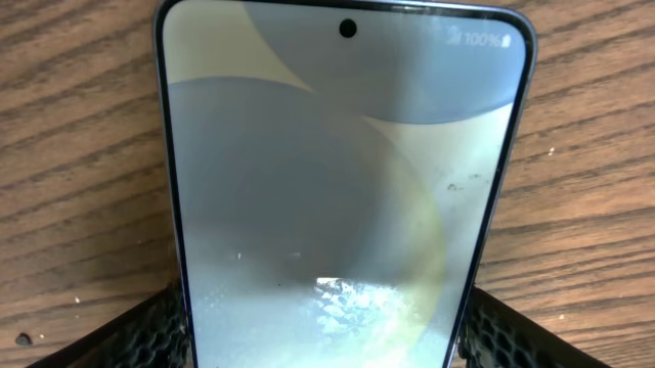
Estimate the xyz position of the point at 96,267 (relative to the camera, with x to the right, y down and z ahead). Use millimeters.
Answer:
(-64, 23, 92)

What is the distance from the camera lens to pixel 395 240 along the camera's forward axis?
0.253 feet

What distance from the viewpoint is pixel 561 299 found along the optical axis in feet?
0.325

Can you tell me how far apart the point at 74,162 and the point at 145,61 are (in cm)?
3.2

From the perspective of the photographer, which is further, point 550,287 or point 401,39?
point 550,287

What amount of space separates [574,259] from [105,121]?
12.8 cm

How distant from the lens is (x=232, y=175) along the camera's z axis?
70 millimetres

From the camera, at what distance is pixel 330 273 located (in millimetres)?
80

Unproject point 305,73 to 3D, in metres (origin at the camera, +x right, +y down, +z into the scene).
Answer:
(-0.004, -0.021, 0.063)

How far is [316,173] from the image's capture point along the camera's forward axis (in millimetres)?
71

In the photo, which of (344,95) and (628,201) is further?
(628,201)

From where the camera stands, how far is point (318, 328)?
0.087m

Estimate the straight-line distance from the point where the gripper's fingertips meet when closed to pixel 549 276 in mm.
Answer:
66

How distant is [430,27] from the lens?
0.060 meters

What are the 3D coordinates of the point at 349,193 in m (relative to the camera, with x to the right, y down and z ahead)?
(0.005, 0.002, 0.072)

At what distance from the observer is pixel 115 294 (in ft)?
0.312

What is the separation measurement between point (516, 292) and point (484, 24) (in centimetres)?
7.7

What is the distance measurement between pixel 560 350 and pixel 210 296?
75 mm

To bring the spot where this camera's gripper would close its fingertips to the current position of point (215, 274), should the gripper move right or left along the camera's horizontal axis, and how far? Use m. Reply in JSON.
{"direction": "left", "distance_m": 0.026}

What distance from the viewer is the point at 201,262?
7.8cm

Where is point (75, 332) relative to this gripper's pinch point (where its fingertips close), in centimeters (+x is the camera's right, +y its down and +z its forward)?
(-7.6, 1.1, 0.5)

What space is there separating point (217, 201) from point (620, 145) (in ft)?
0.321

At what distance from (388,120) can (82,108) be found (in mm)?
69

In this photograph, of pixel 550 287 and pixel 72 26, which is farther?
pixel 550 287

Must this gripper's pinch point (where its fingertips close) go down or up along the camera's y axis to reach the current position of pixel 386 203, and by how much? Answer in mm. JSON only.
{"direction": "up", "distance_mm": 29}
